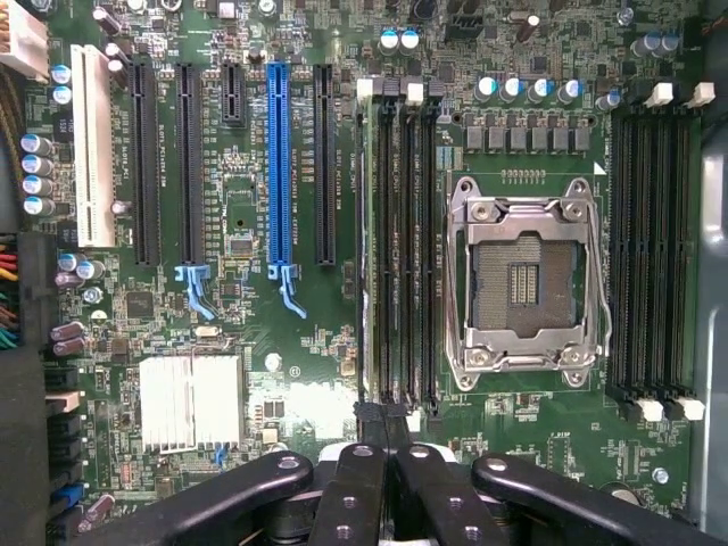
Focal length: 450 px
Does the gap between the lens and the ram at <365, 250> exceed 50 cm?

Nope

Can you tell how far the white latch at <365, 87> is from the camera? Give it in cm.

19.3

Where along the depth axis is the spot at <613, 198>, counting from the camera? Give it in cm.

22.1

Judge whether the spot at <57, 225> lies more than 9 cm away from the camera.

Yep

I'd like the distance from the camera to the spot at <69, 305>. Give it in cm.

20.9

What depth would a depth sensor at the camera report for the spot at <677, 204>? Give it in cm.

22.1

